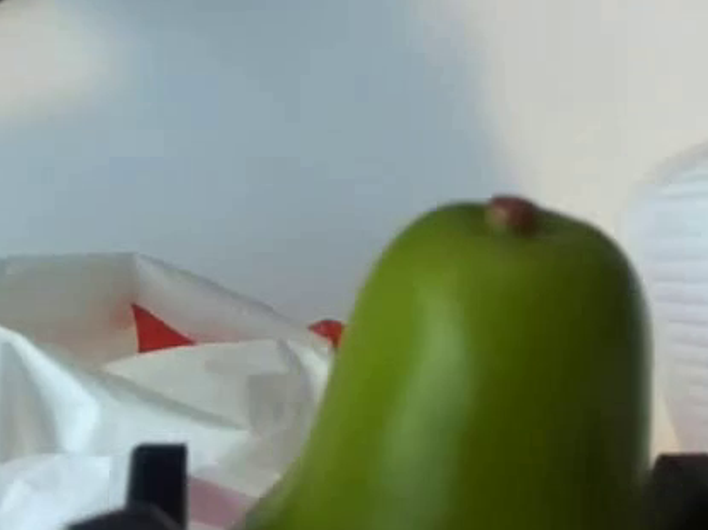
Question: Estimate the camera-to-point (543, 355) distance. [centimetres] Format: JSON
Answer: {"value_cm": 13.7}

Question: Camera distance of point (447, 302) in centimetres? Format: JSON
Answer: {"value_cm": 13.8}

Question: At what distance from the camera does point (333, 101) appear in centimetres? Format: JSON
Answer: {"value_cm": 38.7}

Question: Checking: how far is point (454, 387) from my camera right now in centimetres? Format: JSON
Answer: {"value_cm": 13.6}

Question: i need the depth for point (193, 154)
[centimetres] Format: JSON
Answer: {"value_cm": 38.3}

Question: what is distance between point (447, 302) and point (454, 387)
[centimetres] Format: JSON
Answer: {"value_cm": 0.9}

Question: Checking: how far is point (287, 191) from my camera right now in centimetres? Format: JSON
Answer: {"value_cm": 38.5}

